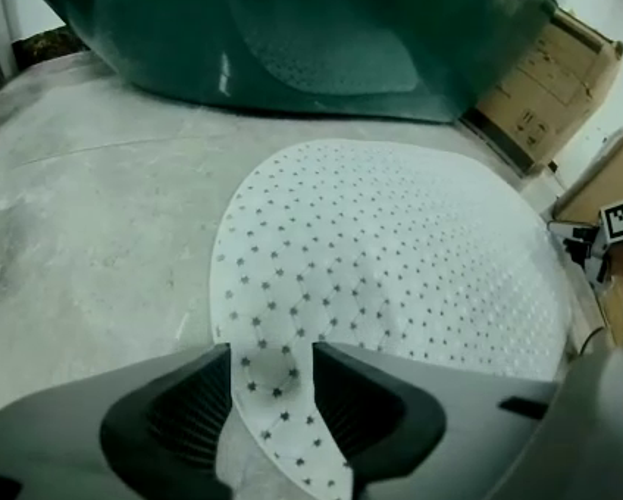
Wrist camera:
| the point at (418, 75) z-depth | 277 mm |
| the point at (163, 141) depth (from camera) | 170 mm |
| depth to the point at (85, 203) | 110 mm |
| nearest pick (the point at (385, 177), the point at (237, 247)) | the point at (237, 247) |
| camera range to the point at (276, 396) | 104 mm |
